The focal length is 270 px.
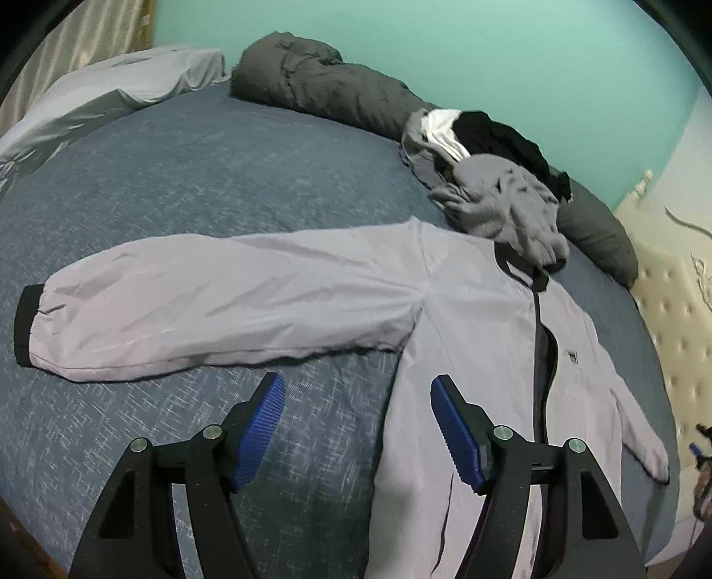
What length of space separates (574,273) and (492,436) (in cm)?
85.0

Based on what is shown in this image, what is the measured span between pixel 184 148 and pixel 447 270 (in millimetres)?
506

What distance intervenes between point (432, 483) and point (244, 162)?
0.52 meters

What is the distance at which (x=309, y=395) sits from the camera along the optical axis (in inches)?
9.00

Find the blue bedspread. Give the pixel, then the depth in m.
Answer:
(187, 178), 0.330 m

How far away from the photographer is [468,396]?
10.62 inches

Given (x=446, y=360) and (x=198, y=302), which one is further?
(x=446, y=360)

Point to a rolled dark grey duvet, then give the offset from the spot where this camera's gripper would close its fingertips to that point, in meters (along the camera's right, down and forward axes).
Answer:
(321, 89), offset (-0.098, -0.608, 0.426)

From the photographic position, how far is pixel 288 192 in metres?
0.38

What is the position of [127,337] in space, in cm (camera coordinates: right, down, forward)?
(-18.5, 2.3, 16.6)

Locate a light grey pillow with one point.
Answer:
(111, 94)

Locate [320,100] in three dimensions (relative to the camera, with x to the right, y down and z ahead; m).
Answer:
(-0.101, -0.549, 0.578)

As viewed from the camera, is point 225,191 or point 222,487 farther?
point 225,191

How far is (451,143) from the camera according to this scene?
557 mm

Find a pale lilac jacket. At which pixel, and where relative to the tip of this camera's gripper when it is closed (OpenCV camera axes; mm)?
[472,312], offset (146, -30, 206)

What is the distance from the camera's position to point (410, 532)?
167mm

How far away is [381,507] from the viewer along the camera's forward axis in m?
0.17

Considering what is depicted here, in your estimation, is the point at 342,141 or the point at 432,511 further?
the point at 342,141

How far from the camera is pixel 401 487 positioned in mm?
188

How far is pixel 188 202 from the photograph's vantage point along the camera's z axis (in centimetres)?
30.3

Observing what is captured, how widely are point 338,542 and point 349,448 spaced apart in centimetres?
8.5
